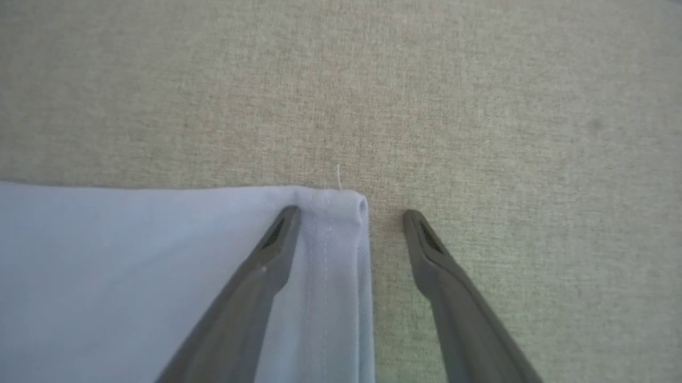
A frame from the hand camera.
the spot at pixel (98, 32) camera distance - 10.7 cm
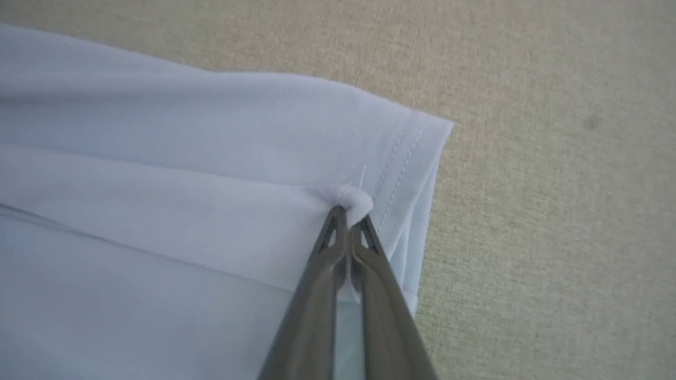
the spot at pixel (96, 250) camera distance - 11.1 cm
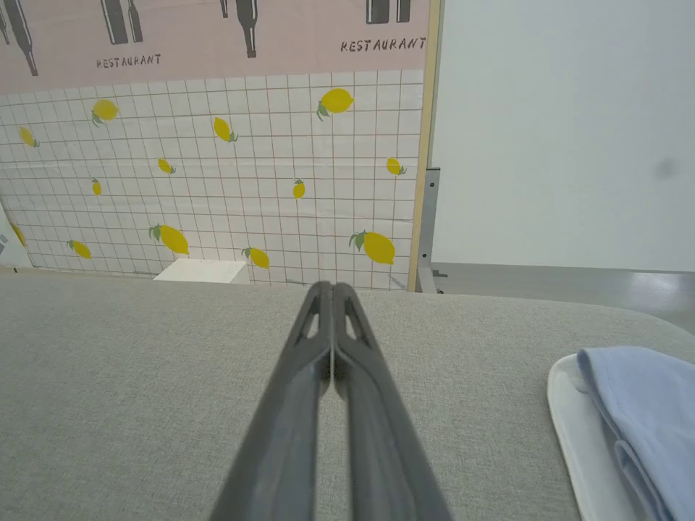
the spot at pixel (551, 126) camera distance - 94.1 cm
